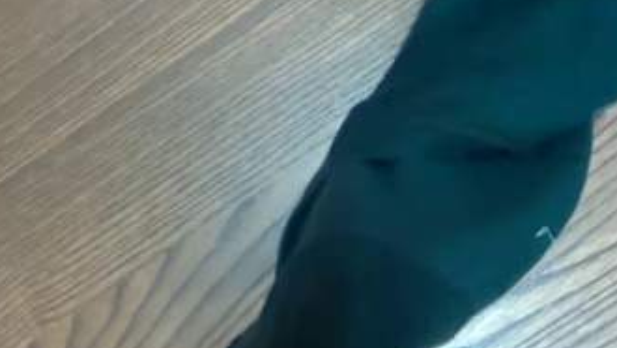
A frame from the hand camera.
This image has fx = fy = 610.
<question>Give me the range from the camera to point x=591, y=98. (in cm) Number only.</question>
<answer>33.3</answer>
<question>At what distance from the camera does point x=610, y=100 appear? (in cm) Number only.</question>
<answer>33.4</answer>
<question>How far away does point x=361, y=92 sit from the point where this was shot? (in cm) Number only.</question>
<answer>34.5</answer>
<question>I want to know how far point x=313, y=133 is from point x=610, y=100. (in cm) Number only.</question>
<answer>15.8</answer>
